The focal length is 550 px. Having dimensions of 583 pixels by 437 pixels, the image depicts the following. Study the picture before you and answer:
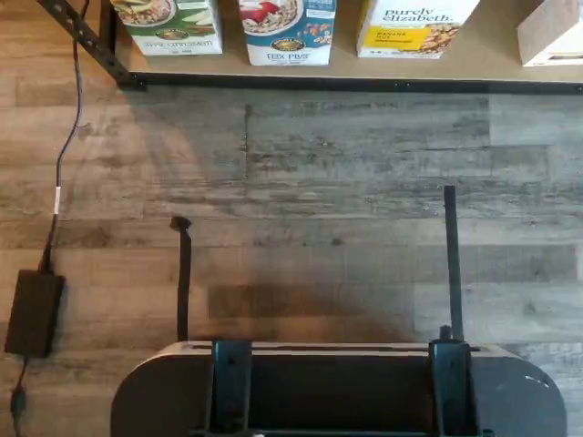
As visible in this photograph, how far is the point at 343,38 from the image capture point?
88.8 cm

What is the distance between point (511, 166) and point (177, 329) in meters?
0.639

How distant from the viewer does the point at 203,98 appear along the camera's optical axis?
960mm

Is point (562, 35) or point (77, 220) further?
point (77, 220)

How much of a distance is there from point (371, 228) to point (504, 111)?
309 mm

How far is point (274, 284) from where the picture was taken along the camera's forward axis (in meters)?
0.941

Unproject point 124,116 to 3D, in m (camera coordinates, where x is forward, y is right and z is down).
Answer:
(0.960, -0.304, -0.194)

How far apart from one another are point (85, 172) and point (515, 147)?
745 mm

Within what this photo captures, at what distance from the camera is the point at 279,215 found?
94.7 cm

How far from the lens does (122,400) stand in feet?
2.007

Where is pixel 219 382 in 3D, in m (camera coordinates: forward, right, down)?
(0.587, -0.084, 0.164)

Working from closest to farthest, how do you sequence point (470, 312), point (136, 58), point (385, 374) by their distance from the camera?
point (385, 374)
point (136, 58)
point (470, 312)

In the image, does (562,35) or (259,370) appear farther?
(562,35)

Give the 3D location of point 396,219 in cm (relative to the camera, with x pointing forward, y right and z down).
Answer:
(94.5, 16.8, -1.5)

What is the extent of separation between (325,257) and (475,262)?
0.257 m

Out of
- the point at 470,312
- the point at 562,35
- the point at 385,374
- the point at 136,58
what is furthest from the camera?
the point at 470,312

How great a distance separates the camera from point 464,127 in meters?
0.956

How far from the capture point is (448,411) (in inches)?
23.07

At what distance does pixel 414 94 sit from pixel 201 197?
0.409 metres

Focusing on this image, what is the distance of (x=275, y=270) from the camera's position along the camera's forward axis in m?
0.943

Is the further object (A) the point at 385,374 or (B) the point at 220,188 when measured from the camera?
(B) the point at 220,188

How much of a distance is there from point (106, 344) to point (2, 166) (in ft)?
1.170

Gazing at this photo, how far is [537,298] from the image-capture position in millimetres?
942
